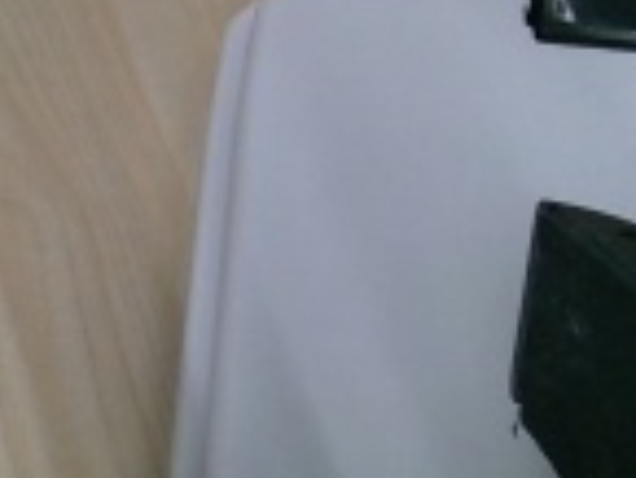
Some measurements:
### please estimate depth for the surface at x=24, y=98
(in inches) A rough figure will do.
8 inches from the camera.

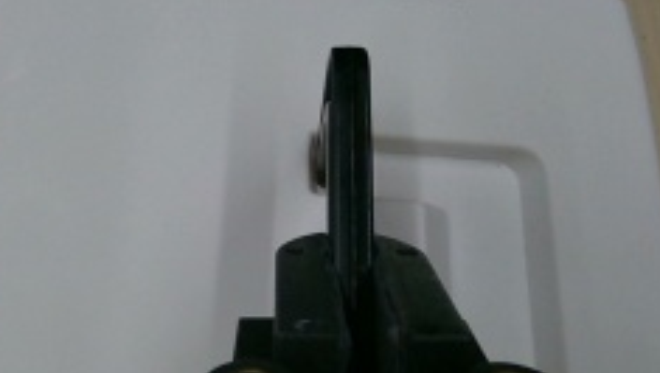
### please estimate depth for the surface at x=405, y=105
(in inches) A rough figure will do.
6 inches from the camera.

